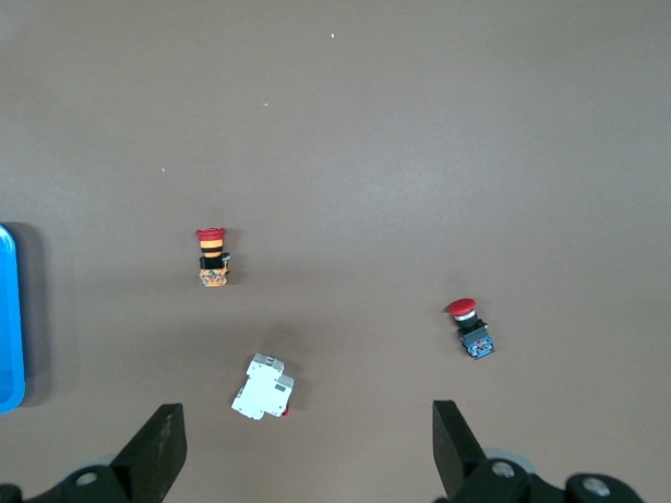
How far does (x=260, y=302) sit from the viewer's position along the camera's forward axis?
59.3 centimetres

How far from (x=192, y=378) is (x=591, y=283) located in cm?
58.3

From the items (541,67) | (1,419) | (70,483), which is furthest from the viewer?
(1,419)

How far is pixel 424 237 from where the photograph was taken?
0.586m

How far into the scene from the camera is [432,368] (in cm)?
60.1

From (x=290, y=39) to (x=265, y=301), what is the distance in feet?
1.169

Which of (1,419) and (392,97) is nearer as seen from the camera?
(392,97)

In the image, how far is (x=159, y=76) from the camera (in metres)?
0.567

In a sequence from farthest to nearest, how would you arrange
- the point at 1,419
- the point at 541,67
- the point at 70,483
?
the point at 1,419, the point at 541,67, the point at 70,483

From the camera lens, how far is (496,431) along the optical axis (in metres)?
0.608

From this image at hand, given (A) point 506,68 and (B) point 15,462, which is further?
(B) point 15,462

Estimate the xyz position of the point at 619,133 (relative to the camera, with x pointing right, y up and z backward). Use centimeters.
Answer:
(38.8, 16.1, -57.3)

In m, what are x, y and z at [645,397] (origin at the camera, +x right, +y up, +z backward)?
(0.449, -0.212, -0.603)

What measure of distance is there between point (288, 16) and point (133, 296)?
17.20 inches

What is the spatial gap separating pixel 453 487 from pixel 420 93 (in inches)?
21.09

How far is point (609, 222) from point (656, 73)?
0.206 metres

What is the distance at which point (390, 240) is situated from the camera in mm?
586

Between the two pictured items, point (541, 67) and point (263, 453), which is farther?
point (263, 453)

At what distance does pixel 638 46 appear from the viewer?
563 millimetres

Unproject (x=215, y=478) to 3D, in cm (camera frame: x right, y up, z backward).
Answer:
(-17.7, -33.5, -61.5)

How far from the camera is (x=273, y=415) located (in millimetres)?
607

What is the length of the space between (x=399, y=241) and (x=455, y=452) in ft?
1.562

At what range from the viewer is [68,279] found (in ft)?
1.937
